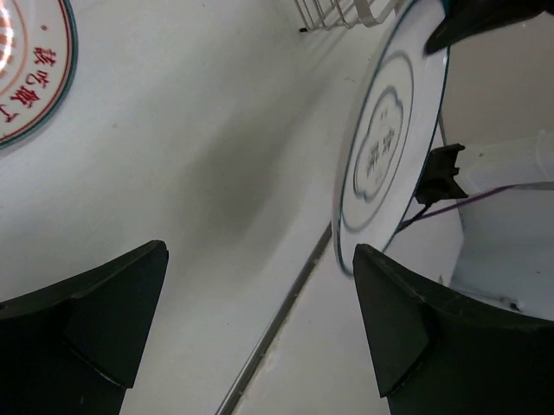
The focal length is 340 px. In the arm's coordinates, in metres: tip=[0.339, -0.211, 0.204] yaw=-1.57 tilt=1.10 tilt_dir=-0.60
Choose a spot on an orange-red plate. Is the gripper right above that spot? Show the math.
Orange-red plate: at (26, 70)
Spot straight below the gripper: (93, 221)
Offset right in the picture ≈ -0.044 m
Offset up in the picture ≈ 0.111 m
Picture right, in the arm's axes = (cos(yaw), sin(yaw)) = (cos(-1.57), sin(-1.57)) = (0.001, -1.000)
Picture up, in the arm's axes = (-sin(yaw), cos(yaw)) = (1.000, 0.001)
Move = offset right × picture right + offset up × picture up = -0.044 × (0.001, -1.000) + 0.111 × (1.000, 0.001) = (0.111, 0.044) m
New position = tip + move = (0.339, -0.211) + (0.111, 0.044) = (0.450, -0.167) m
Distance to move = √(0.111² + 0.044²) = 0.119 m
Lined up (within 0.02 m)? 0.119 ≥ 0.02, so no
